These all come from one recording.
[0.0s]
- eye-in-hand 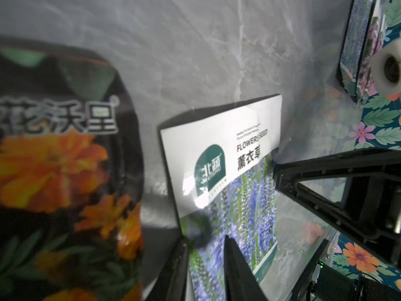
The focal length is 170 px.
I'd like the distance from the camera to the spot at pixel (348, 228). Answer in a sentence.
As far as I can tell, the spot at pixel (348, 228) is 0.11 m from the camera.
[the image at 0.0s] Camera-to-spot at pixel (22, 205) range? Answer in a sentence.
The spot at pixel (22, 205) lies at roughly 0.05 m from the camera.
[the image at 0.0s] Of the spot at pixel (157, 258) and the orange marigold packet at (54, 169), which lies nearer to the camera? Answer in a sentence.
The spot at pixel (157, 258) and the orange marigold packet at (54, 169) differ in depth, and the closer of them is the orange marigold packet at (54, 169).
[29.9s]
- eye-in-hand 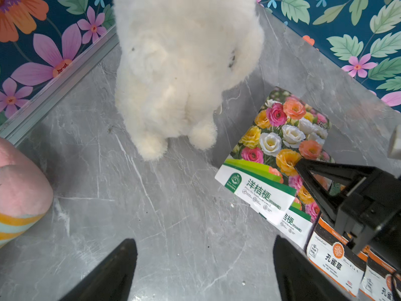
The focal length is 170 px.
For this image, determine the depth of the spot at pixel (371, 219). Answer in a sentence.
The distance between the lens and the spot at pixel (371, 219) is 0.14 m.
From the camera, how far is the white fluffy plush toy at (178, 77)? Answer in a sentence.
Looking through the camera, the white fluffy plush toy at (178, 77) is about 0.11 m away.
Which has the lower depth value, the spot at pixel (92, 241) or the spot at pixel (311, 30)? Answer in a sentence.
Of the spot at pixel (311, 30) and the spot at pixel (92, 241), the one nearer the lens is the spot at pixel (92, 241).
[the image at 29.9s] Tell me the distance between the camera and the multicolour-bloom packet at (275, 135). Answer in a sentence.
The multicolour-bloom packet at (275, 135) is at a depth of 0.25 m.
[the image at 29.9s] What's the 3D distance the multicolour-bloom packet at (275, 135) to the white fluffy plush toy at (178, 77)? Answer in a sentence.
The vector from the multicolour-bloom packet at (275, 135) to the white fluffy plush toy at (178, 77) has a length of 0.19 m.
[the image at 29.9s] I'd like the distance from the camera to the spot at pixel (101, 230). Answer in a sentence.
The distance between the camera and the spot at pixel (101, 230) comes out to 0.23 m.
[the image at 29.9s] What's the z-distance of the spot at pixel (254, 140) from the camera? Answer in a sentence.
Measured from the camera, the spot at pixel (254, 140) is 0.26 m away.
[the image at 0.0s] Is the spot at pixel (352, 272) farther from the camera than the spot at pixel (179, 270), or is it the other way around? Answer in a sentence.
Of the spot at pixel (352, 272) and the spot at pixel (179, 270), the one sitting further away is the spot at pixel (352, 272).
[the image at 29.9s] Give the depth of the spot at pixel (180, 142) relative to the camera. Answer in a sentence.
The z-distance from the camera to the spot at pixel (180, 142) is 0.28 m.
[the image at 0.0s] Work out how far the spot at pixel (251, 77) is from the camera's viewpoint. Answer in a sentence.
Along the camera's viewing axis, the spot at pixel (251, 77) is 0.11 m out.
